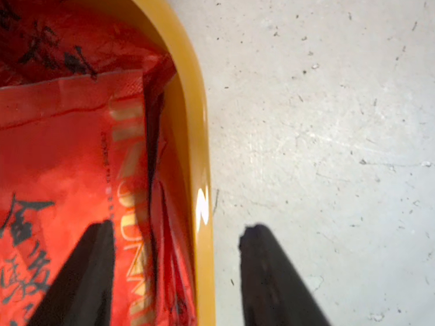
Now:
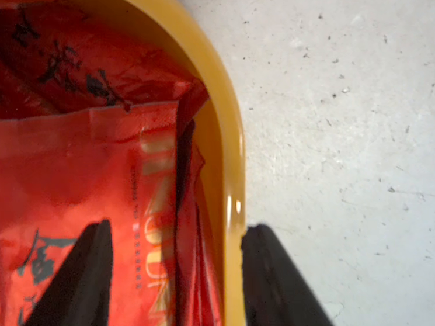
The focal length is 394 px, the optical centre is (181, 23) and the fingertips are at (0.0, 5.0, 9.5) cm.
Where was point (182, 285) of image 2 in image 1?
[157, 249]
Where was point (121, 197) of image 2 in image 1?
[93, 162]
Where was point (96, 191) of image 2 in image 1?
[69, 156]
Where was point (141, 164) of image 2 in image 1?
[110, 130]
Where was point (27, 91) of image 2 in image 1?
[8, 71]
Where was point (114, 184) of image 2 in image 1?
[85, 149]
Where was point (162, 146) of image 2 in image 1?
[130, 114]
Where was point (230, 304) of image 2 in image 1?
[201, 273]
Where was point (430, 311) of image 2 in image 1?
[405, 281]
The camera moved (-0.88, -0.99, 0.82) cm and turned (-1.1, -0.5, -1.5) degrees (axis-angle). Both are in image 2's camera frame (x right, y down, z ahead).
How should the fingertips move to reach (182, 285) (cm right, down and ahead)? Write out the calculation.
Same point in image 1: (157, 249)
Lens distortion: small
Without the rotation = (157, 249) rotated by (1.1, 0.5, 1.5) degrees = (155, 238)
Parallax in y = 238 - 285 = -47 px
Pixels from centre = 238 - 23 = 215 px
Depth = (focal length × move down - pixels from centre × move ahead) / parallax = (394 × (-0.99) - 215 × 0.82) / (-47) = (-390.06 - 176.3) / (-47) = -566.36 / (-47) = 12.1 cm
Right of the camera ≈ 0.0 cm
Down from the camera ≈ 7.6 cm
From the fingertips = (right, down, depth) - fingertips = (0.0, 7.6, 12.1) - (0.0, 5.0, 9.5) = (0.0, 2.6, 2.6) cm
Between the fingers? no
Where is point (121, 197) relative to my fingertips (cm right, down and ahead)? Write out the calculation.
Same point in image 1: (93, 162)
Lens distortion: small
Without the rotation = (93, 162) rotated by (1.1, 0.5, 1.5) degrees = (94, 151)
Parallax in y = 151 - 197 = -46 px
Pixels from centre = 151 - 23 = 128 px
Depth = (focal length × move down - pixels from centre × move ahead) / parallax = (394 × (-0.99) - 128 × 0.82) / (-46) = (-390.06 - 104.96) / (-46) = -495.02 / (-46) = 10.8 cm
Right of the camera ≈ -1.6 cm
Down from the camera ≈ 4.5 cm
From the fingertips = (right, down, depth) - fingertips = (-1.6, 4.5, 10.8) - (0.0, 5.0, 9.5) = (-1.6, -0.5, 1.3) cm
Between the fingers? maybe
